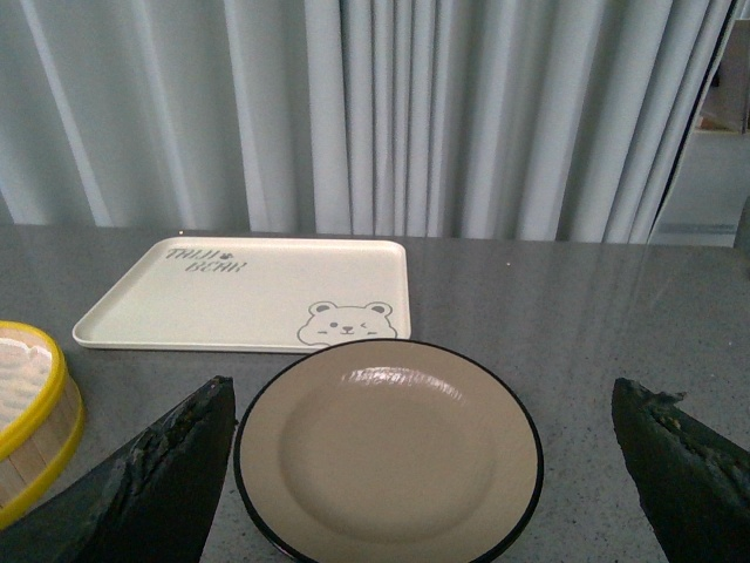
Q: Bucketing x into two bins where bin 0 is the left half, which does the part of the yellow-rimmed bamboo steamer basket at (40, 398) fall in, column 1 or column 0?
[1] column 1
[2] column 0
A: 2
Q: Which side of the yellow-rimmed bamboo steamer basket at (40, 398) do I nudge, left or right, so it ends up closer to the middle of the image?
[1] left
[2] right
A: 1
